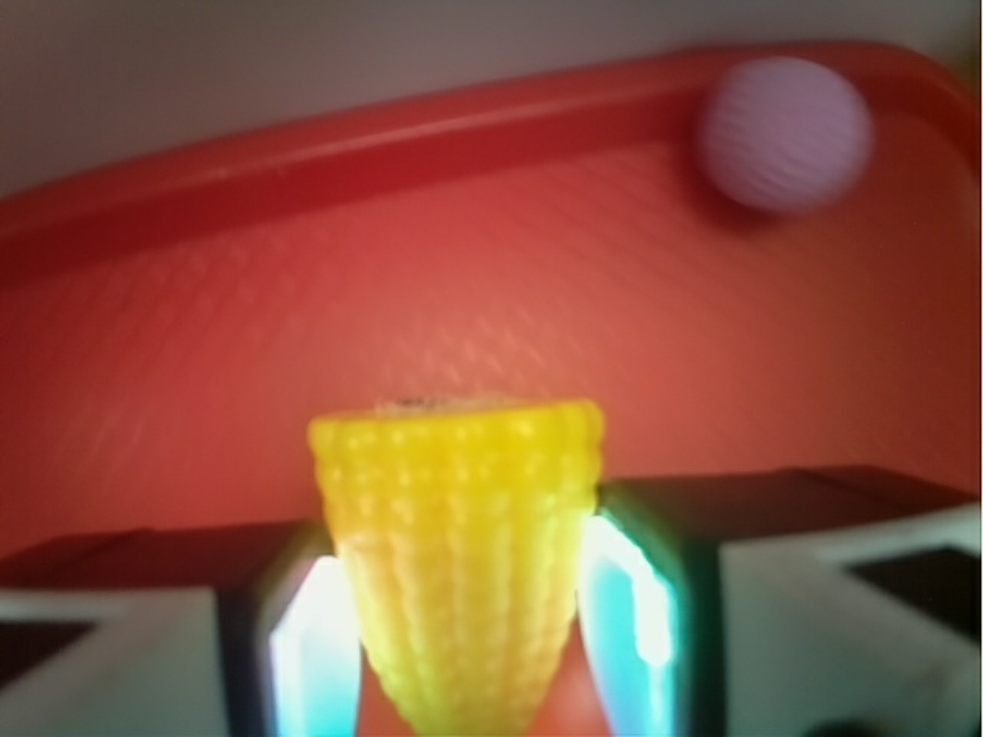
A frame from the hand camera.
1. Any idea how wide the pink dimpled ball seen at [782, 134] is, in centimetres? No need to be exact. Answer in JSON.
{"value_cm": 4}
